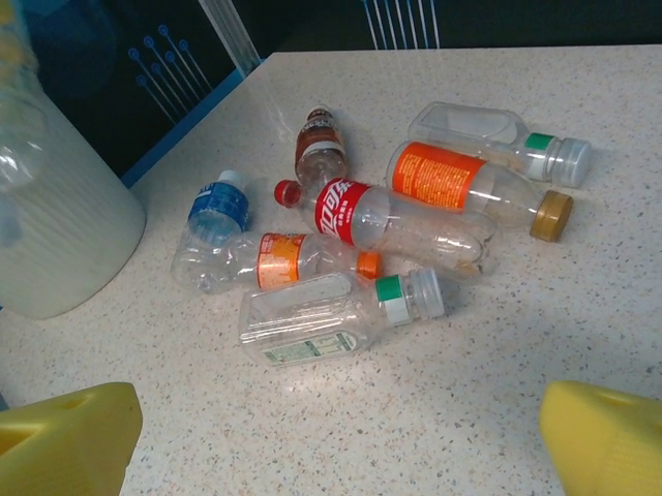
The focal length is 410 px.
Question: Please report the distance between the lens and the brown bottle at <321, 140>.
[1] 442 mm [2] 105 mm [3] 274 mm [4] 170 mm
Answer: [1]

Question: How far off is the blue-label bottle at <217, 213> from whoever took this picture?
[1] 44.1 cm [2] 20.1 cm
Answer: [1]

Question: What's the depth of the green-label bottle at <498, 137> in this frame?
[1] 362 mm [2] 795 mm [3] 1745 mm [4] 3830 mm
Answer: [1]

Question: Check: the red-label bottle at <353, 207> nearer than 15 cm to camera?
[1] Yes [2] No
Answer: [2]

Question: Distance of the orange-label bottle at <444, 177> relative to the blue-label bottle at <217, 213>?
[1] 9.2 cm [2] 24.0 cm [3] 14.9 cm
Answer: [2]

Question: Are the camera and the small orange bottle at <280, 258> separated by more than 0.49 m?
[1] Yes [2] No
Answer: [2]

